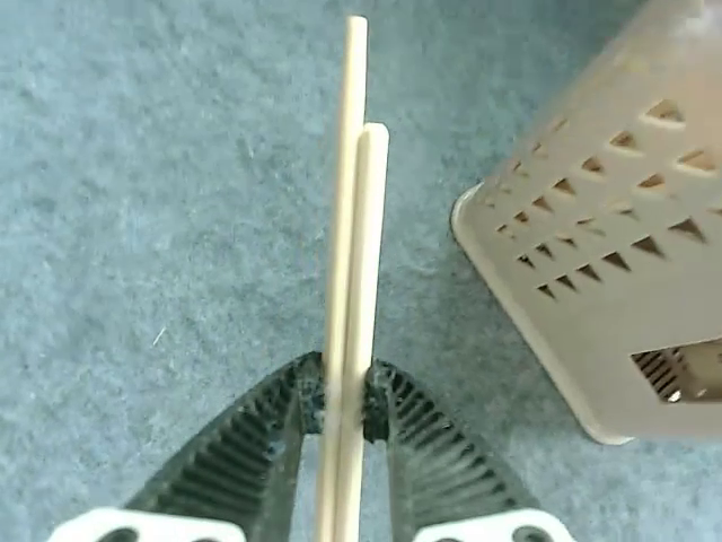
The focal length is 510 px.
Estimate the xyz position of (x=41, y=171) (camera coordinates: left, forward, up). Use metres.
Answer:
(0.143, 0.219, 0.043)

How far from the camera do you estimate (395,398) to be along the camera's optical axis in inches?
4.31

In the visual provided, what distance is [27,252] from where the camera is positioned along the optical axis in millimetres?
210

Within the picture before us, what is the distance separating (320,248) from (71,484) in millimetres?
136

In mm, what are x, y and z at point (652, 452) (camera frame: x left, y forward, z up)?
(-138, 253, -89)

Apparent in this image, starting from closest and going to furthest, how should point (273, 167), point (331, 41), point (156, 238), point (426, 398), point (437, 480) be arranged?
point (437, 480)
point (426, 398)
point (156, 238)
point (273, 167)
point (331, 41)

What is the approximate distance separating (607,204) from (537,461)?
13.1 centimetres

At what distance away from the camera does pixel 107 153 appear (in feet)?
0.747

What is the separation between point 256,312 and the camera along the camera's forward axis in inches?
8.87

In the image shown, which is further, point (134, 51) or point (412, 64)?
point (412, 64)

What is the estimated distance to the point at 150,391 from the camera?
0.207 m

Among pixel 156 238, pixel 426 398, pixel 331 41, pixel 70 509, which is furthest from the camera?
pixel 331 41

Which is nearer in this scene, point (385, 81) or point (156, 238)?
point (156, 238)

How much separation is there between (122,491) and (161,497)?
0.142 meters

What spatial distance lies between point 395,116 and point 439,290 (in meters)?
0.095

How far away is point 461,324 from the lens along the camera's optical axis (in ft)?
0.810

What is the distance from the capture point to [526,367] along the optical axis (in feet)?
0.816

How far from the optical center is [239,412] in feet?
0.330

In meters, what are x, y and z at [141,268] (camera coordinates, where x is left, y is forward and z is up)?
(0.100, 0.219, 0.001)

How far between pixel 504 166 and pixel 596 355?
85mm

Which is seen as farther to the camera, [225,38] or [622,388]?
[225,38]

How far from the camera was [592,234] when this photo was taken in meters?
0.179

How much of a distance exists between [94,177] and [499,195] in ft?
0.579
